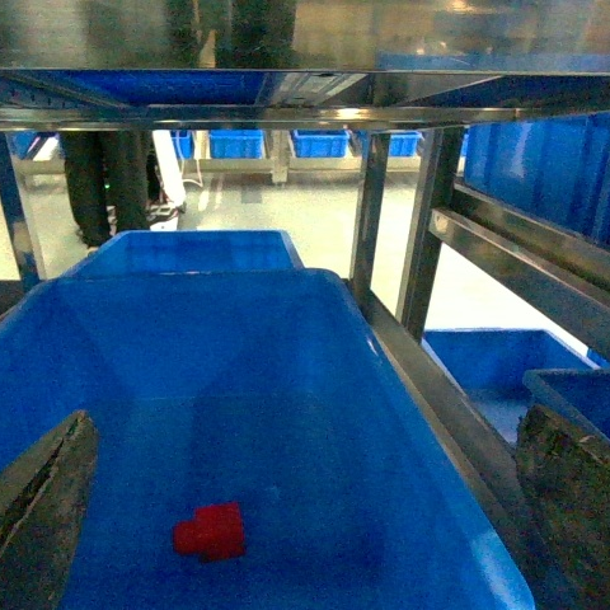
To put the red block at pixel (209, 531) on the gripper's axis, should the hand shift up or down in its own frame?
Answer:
down
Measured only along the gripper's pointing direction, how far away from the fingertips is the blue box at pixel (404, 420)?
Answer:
17.2 cm
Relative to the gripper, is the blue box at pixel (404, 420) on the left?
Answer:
nope
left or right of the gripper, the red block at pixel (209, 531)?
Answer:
left
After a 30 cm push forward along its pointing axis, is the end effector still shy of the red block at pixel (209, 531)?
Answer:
nope
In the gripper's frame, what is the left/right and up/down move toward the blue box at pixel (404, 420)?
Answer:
right by 8.1 cm and down by 14.8 cm
